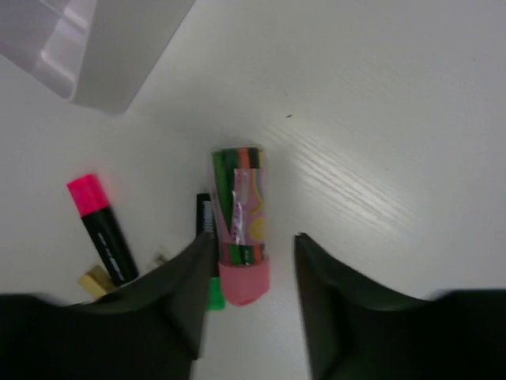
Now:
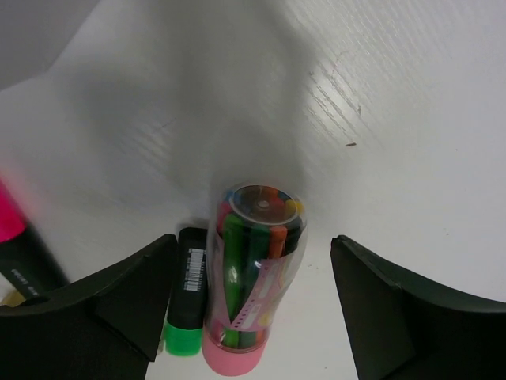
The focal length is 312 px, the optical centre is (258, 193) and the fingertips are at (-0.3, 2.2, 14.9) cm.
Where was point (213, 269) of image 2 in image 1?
[216, 209]
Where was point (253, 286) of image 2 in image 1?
[236, 192]
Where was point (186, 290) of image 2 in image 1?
[204, 231]
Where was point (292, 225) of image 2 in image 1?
[252, 148]
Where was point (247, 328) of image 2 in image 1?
[243, 239]
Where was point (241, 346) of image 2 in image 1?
[244, 261]
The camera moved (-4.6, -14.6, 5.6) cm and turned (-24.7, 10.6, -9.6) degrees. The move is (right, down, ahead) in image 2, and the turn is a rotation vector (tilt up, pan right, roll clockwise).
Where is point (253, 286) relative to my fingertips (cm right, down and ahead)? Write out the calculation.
Match in image 1: (236, 192)
Lens distortion: small
Corrected for the turn = (236, 192) rotated by (24.7, -10.6, 9.6) degrees = (183, 36)
Shift in y = 36 − 286 = -250 px
Pixels from centre = 36 − 193 = -157 px
Depth = (focal length × move down − pixels from centre × move ahead) / shift = (312 × (-14.6) − (-157) × 5.6) / (-250) = (-4555.2 − (-879.2)) / (-250) = -3676 / (-250) = 14.7 cm
Right of the camera = (x − centre x) × depth / focal length = (253 − 258) × 14.7 / 312 = -0.2 cm
Down from the camera = (y − centre y) × depth / focal length = (286 − 193) × 14.7 / 312 = 4.4 cm
From the fingertips = (right, down, depth) − fingertips = (-0.2, 4.4, 14.7) − (-0.3, 2.2, 14.9) = (0.1, 2.2, -0.2) cm
Would closing now pinch that exact spot? maybe
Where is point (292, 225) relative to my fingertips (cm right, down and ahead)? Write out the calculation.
Match in image 1: (252, 148)
Lens distortion: small
Corrected for the turn = (252, 148) rotated by (24.7, -10.6, 9.6) degrees = (208, -17)
Shift in y = -17 − 225 = -242 px
Pixels from centre = -17 − 193 = -210 px
Depth = (focal length × move down − pixels from centre × move ahead) / shift = (312 × (-14.6) − (-210) × 5.6) / (-242) = (-4555.2 − (-1176)) / (-242) = -3379.2 / (-242) = 14.0 cm
Right of the camera = (x − centre x) × depth / focal length = (292 − 258) × 14.0 / 312 = 1.5 cm
Down from the camera = (y − centre y) × depth / focal length = (225 − 193) × 14.0 / 312 = 1.4 cm
From the fingertips = (right, down, depth) − fingertips = (1.5, 1.4, 14.0) − (-0.3, 2.2, 14.9) = (1.8, -0.8, -0.9) cm
Would closing now pinch that exact spot? maybe
